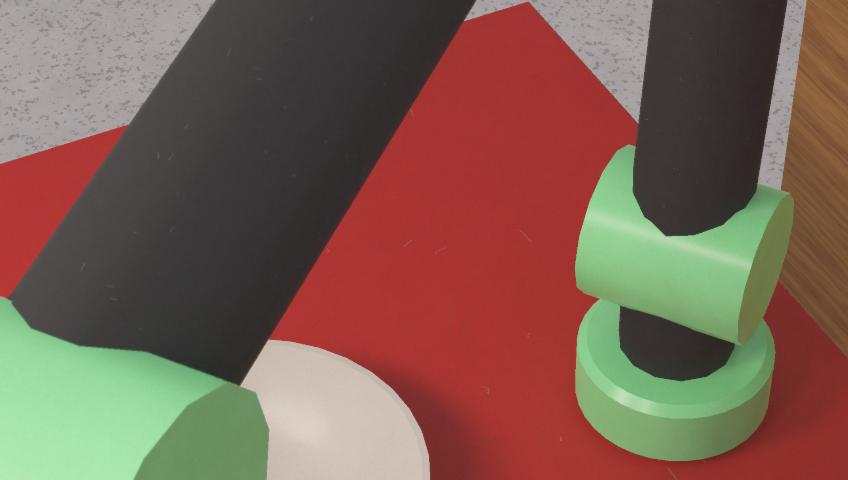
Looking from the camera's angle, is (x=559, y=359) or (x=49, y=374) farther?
(x=559, y=359)

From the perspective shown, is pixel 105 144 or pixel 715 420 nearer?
pixel 715 420

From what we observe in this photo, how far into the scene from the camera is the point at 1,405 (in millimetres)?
360

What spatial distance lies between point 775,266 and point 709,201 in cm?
6.4

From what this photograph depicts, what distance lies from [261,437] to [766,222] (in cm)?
40.7

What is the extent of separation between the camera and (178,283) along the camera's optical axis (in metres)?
0.385

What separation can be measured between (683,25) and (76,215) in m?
0.367

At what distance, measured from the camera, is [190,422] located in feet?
1.189

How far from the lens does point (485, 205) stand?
3.140 feet

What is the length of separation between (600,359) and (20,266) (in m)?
0.291

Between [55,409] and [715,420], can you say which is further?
[715,420]

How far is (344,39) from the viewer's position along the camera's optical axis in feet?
1.363

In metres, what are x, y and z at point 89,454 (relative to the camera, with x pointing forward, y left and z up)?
(0.352, 0.061, -0.039)

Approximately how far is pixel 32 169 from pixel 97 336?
0.626 metres

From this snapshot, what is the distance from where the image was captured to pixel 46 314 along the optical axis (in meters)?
0.380

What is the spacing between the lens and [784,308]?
2.951 ft

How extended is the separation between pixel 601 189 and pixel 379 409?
13.4 centimetres

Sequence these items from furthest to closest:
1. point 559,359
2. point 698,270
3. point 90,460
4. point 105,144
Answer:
1. point 105,144
2. point 559,359
3. point 698,270
4. point 90,460

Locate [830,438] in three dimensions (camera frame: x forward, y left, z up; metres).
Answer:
(0.841, -0.177, -0.086)

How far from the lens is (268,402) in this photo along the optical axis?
2.758ft

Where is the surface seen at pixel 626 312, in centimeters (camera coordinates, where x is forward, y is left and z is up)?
(81.6, -8.5, -3.1)

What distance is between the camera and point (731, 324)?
77.1cm

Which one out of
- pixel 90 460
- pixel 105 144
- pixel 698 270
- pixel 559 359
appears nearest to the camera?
pixel 90 460
